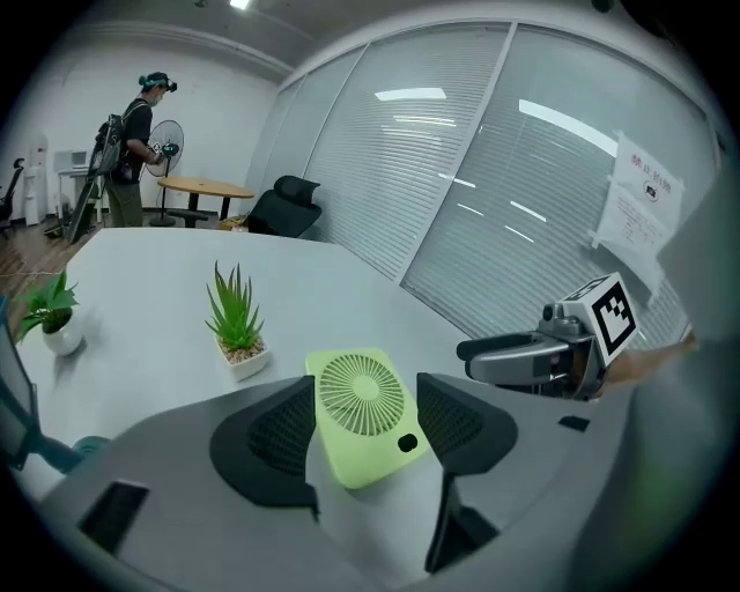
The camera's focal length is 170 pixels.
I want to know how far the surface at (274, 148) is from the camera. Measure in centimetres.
About 156.1 centimetres.

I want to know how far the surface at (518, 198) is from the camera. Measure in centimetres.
About 42.6 centimetres.

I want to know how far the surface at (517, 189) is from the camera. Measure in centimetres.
About 42.2 centimetres.

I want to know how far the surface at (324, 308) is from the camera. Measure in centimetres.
About 37.4 centimetres.

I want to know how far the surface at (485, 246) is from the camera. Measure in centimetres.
About 52.2 centimetres.

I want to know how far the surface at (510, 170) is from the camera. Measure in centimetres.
About 42.1 centimetres.

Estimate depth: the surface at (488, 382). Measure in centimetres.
Looks like 12.6 centimetres.

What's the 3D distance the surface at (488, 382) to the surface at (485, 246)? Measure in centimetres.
About 54.7 centimetres apart.

